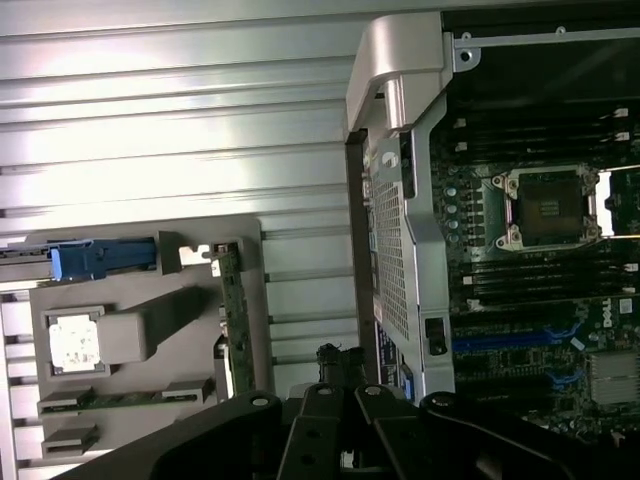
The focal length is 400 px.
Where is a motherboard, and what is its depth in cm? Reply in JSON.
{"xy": [536, 185], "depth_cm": 35.3}
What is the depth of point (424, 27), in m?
0.201
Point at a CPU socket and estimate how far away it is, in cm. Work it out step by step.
Pixel: (550, 202)
Opposite edges: (505, 211), (595, 206)
Size in pixels = √((595 - 505)² + (211 - 206)²) = 90 px
True size ≈ 8.1 cm
Depth = focal length · true size / size in pixels = 400 · 8.1 / 90 = 36.0 cm
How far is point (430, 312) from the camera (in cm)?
20.5
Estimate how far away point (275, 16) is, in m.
0.359
